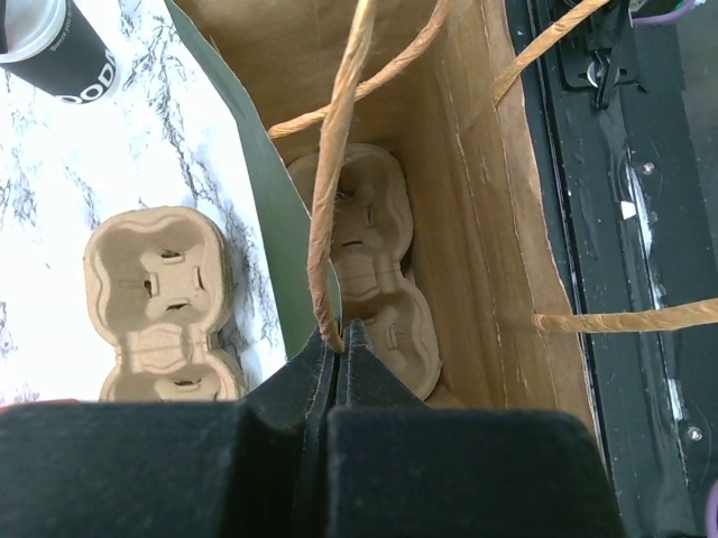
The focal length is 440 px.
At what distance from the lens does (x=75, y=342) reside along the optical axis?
38.8 cm

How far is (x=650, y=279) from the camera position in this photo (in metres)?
0.392

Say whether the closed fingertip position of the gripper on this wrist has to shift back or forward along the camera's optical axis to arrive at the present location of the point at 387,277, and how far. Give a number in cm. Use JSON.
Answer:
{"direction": "forward", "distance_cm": 20.9}

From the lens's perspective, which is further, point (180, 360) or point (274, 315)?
point (274, 315)

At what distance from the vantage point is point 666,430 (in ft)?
1.253

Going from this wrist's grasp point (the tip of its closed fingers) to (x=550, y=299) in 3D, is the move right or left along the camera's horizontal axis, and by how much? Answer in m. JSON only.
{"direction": "right", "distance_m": 0.065}

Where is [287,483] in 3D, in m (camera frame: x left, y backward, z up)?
(0.009, -0.055, -0.026)

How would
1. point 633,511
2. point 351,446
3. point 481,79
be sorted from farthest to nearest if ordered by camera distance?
point 633,511 → point 481,79 → point 351,446

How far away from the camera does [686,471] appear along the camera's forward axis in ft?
1.237

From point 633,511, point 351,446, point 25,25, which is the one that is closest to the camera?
point 351,446

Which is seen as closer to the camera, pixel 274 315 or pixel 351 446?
pixel 351 446

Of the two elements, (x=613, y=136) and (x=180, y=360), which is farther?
(x=613, y=136)

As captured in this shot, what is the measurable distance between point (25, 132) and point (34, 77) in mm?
89

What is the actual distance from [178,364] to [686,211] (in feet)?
1.494

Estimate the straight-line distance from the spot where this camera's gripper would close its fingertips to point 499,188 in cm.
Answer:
7.3

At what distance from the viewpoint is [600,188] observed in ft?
1.318

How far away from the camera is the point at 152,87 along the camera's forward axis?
16.08 inches

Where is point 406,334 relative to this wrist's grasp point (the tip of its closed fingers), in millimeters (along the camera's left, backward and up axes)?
(-42, -205, -30)

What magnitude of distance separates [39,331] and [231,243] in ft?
0.617

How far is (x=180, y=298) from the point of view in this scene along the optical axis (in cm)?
36.8

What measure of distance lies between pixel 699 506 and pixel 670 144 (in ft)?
1.054

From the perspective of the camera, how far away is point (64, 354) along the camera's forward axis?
0.387 meters

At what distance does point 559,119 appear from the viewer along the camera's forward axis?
0.407 metres

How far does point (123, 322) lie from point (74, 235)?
0.393 ft

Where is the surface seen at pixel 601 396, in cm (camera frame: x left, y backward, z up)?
(-21.3, -38.6, -10.8)

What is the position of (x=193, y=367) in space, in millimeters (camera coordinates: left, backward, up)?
(128, -334, -71)

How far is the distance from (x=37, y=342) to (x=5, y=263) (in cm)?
7.8
